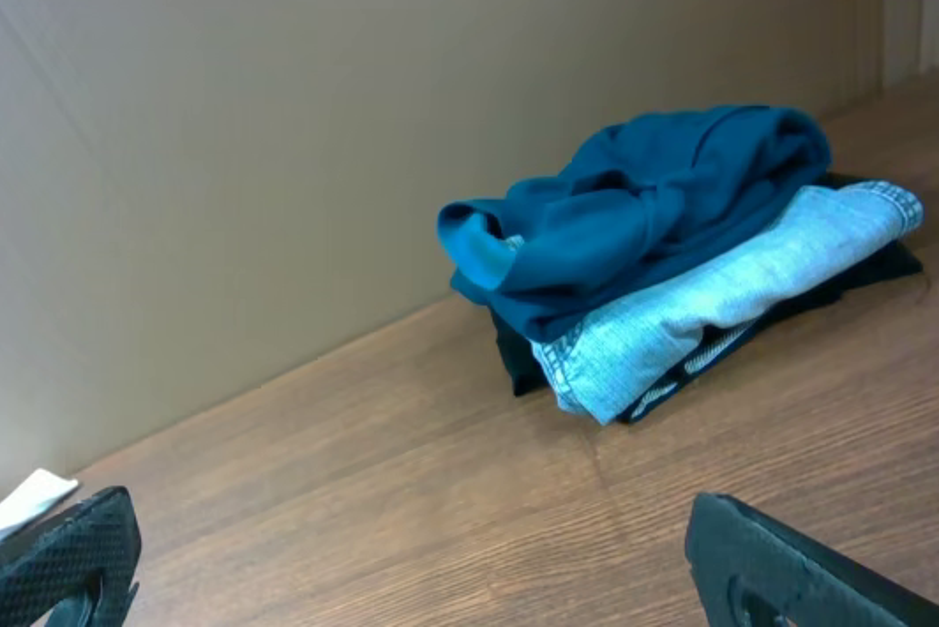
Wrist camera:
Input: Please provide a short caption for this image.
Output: Folded garments stacked beside a plain wall
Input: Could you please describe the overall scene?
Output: A small pile of folded cloth items, including a dark blue piece on top and a light blue denim piece below it, lies on a brown surface with a wood-grain pattern. A plain beige-grey wall or panel stands behind the pile. Two dark gripper fingers are visible at the lower corners, and part of a white object appears at the left edge.
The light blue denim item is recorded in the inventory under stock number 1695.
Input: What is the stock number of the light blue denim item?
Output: The stock number of the light blue denim item is 1695.
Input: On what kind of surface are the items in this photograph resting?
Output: A brown wood-grain surface
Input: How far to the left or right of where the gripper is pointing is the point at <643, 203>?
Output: 0.139 m to the right to line up with the point at <643, 203>.
